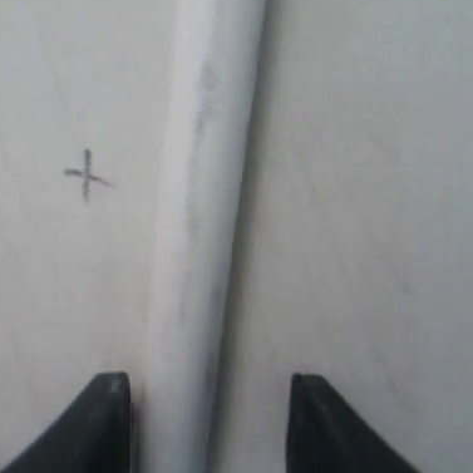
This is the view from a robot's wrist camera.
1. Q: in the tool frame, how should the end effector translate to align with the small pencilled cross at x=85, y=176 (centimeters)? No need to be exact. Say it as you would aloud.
Left by two centimetres, up by five centimetres
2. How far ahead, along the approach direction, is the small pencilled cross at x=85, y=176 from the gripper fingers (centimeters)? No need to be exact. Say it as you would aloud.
One centimetre
